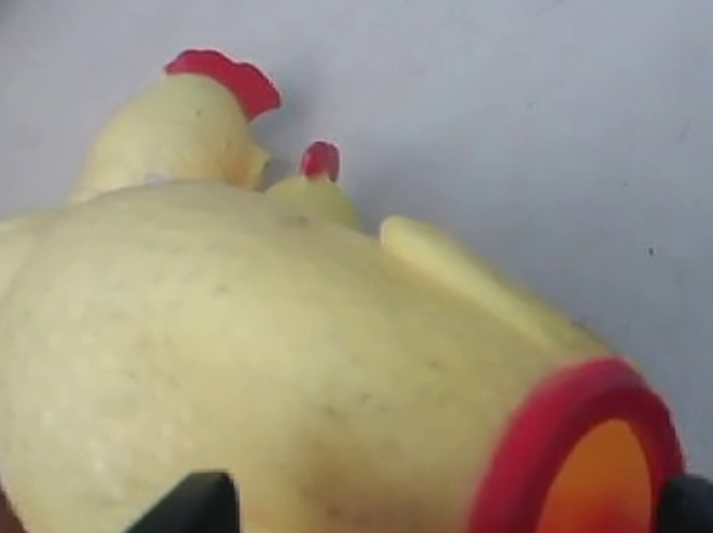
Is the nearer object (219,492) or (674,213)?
(219,492)

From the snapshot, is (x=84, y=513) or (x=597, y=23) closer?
(x=84, y=513)

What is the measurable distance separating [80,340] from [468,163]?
0.219 meters

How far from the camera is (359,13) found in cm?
42.3

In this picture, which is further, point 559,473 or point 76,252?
point 76,252

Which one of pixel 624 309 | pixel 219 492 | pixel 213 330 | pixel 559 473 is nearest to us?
pixel 219 492

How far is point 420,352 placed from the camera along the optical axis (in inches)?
5.88

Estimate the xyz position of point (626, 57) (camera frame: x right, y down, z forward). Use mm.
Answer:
(107, -83, 402)

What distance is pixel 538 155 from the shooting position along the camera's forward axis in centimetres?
37.0

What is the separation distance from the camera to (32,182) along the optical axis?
1.205 feet

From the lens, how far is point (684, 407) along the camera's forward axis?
30.4 cm

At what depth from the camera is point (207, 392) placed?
0.160 meters

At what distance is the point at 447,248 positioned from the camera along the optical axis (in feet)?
0.563

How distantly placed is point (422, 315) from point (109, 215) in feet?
0.207

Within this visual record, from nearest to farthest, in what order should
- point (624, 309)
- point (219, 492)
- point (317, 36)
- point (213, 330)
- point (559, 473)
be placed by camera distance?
point (219, 492)
point (559, 473)
point (213, 330)
point (624, 309)
point (317, 36)

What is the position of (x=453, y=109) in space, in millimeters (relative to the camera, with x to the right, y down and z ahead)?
(37, -59, 386)

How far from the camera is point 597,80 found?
0.395 meters

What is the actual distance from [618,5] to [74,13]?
0.221 metres

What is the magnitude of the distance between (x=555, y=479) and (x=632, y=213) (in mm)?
229

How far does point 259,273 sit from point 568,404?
5.5cm

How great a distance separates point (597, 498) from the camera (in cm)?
14.5

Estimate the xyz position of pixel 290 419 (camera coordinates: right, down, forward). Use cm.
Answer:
(-1.0, 2.2, 15.2)
